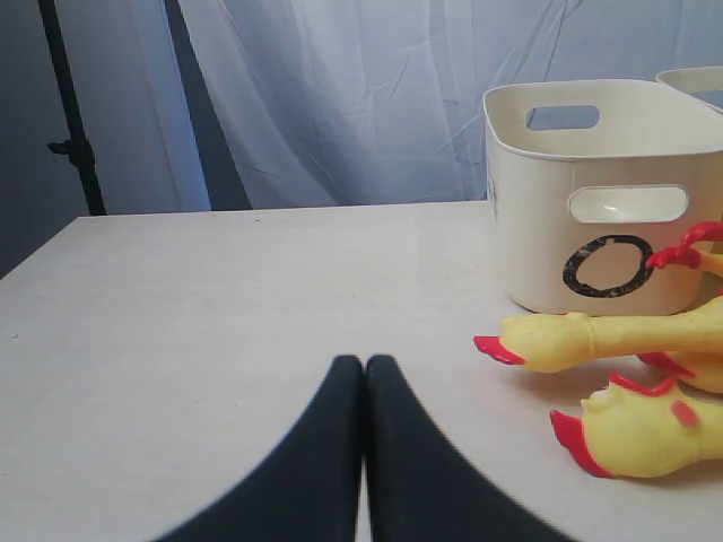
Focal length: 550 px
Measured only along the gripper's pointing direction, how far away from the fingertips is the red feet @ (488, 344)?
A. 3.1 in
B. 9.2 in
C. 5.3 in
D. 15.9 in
B
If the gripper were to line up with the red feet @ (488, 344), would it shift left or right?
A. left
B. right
B
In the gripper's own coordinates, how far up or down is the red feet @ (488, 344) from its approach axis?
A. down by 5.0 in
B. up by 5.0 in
A
